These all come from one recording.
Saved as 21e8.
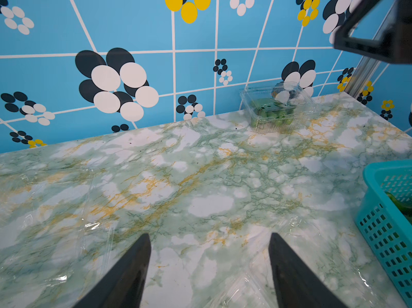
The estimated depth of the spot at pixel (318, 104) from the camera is 53.7 cm.
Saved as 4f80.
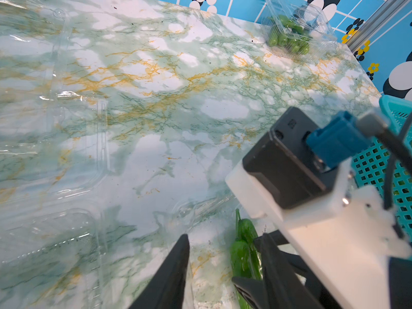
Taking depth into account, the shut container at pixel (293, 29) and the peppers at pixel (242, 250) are 41.7 cm apart.
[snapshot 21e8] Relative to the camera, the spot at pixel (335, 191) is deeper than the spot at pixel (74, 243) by 5.9 cm.
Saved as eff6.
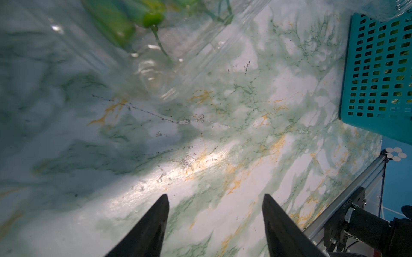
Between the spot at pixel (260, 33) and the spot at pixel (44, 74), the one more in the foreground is the spot at pixel (44, 74).
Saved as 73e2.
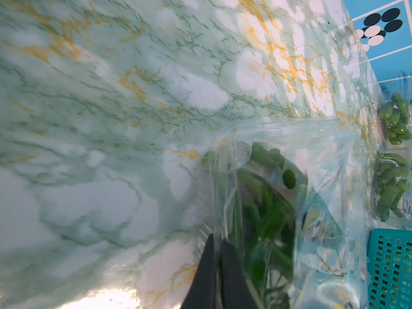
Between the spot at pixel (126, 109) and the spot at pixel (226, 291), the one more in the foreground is the spot at pixel (226, 291).
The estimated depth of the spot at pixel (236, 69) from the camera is 15.5 cm.
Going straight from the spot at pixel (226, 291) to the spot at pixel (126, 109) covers 10.1 cm.
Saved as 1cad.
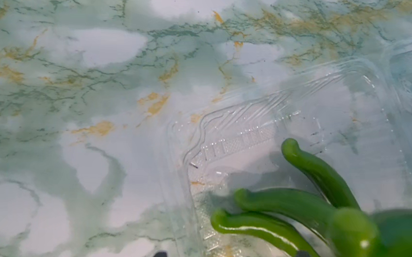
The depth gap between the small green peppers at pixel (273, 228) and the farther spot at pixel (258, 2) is 3.7 cm.
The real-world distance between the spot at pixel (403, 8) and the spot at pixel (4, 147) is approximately 31.5 cm.
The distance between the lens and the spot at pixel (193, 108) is 20.4 cm.
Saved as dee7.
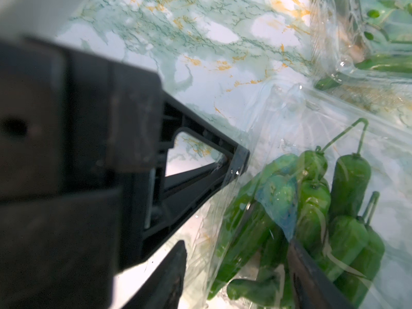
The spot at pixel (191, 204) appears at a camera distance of 9.8 cm.
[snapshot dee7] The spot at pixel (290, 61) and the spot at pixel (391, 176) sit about 15.4 cm from each other.
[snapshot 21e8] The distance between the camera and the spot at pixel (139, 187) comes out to 35.0 cm.
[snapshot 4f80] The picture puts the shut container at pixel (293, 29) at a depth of 35.0 cm.
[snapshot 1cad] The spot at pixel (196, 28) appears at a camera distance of 21.3 cm.
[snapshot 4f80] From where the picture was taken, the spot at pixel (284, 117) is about 7.3 cm away.
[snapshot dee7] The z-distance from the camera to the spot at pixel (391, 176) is 14.4 cm.
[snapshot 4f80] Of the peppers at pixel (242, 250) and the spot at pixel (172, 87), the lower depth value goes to the peppers at pixel (242, 250).
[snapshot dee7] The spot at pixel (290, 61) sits 18.7 cm from the camera.
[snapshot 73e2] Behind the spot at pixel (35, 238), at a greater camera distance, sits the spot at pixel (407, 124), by 28.3 cm.
